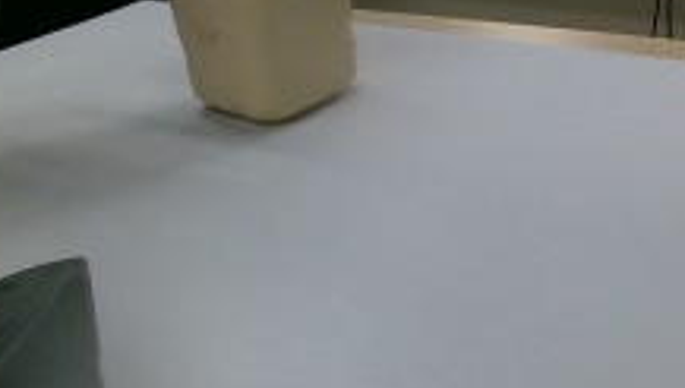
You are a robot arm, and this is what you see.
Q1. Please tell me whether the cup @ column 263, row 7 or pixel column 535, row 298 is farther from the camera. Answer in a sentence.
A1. In this photo, of the cup @ column 263, row 7 and pixel column 535, row 298, the more distant one is the cup @ column 263, row 7.

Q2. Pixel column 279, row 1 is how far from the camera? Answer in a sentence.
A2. Looking through the camera, pixel column 279, row 1 is about 35.8 cm away.

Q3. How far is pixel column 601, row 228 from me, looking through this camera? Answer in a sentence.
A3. Pixel column 601, row 228 has a depth from the camera of 26.2 cm.

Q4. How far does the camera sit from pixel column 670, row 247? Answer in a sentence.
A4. In camera coordinates, pixel column 670, row 247 has a depth of 24.6 cm.

